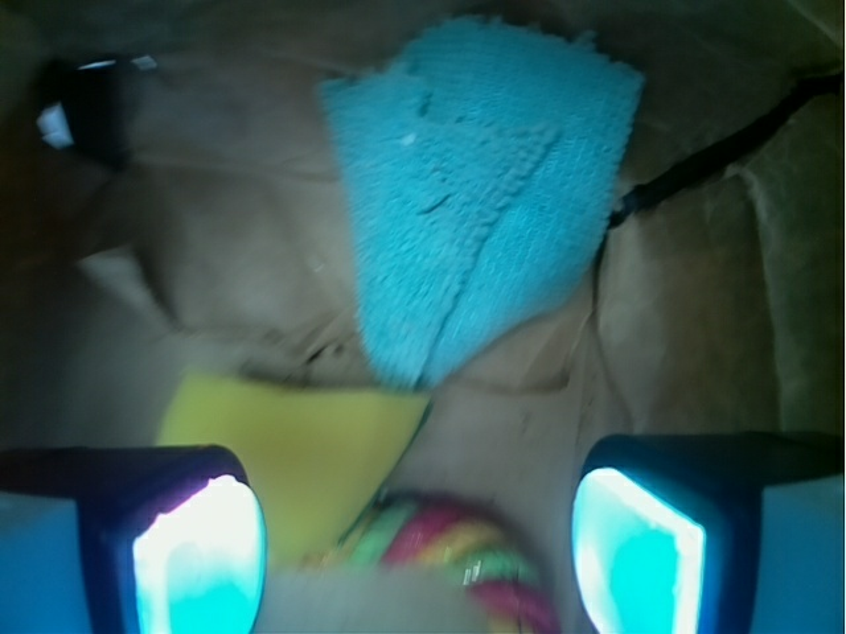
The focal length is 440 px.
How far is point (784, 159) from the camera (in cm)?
7.1
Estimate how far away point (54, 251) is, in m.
0.12
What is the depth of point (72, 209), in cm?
11.8
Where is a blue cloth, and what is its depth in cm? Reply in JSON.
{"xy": [480, 151], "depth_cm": 8.4}
